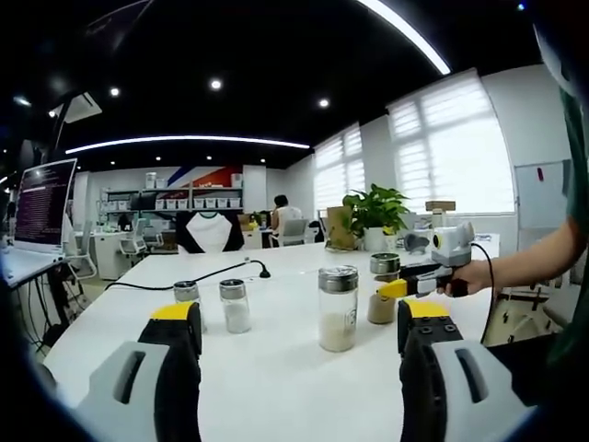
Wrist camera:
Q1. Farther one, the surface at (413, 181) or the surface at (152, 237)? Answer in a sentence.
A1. Between the surface at (413, 181) and the surface at (152, 237), the greater distance from the camera belongs to the surface at (152, 237).

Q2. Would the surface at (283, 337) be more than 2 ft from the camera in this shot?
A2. Nope

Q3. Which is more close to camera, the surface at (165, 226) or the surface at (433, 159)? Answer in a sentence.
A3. Of the surface at (433, 159) and the surface at (165, 226), the one nearer the lens is the surface at (433, 159).

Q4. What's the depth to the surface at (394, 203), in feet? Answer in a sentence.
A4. The surface at (394, 203) appears at a camera distance of 2.9 ft.

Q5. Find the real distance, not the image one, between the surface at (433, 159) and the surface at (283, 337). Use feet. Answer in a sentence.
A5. The straight-line distance between the surface at (433, 159) and the surface at (283, 337) is 8.5 ft.

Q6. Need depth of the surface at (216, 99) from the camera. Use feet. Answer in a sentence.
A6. Looking through the camera, the surface at (216, 99) is about 8.4 ft away.

